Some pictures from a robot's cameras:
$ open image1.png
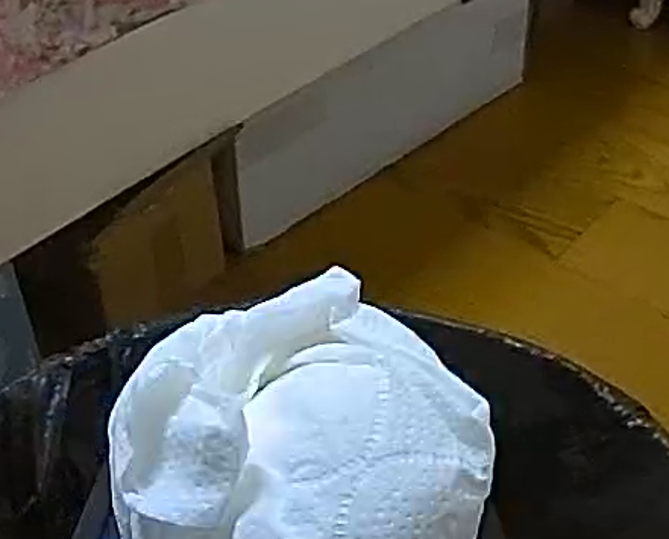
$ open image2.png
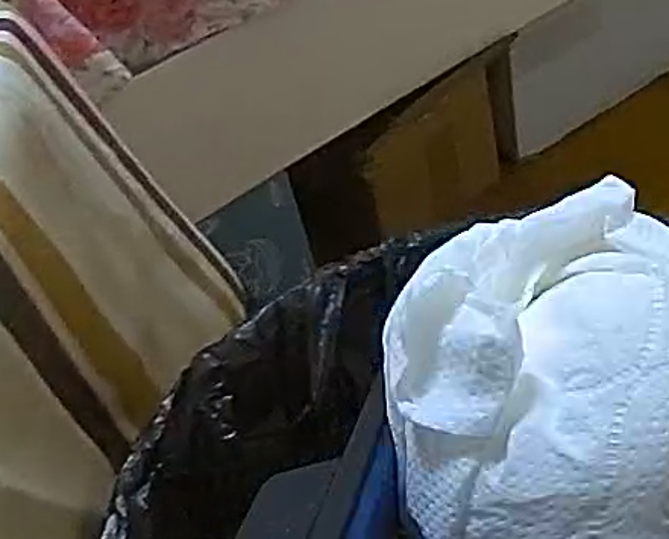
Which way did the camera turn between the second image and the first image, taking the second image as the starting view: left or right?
right

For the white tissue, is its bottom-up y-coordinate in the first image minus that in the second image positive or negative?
negative

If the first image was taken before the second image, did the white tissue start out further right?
no

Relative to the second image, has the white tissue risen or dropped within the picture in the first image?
dropped

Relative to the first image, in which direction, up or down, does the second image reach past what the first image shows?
down

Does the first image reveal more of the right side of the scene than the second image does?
yes

